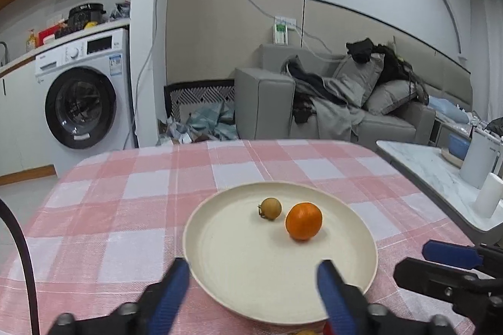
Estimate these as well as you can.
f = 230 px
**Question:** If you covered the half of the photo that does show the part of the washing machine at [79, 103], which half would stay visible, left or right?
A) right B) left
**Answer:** A) right

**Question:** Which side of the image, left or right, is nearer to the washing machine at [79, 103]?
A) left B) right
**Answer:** A) left

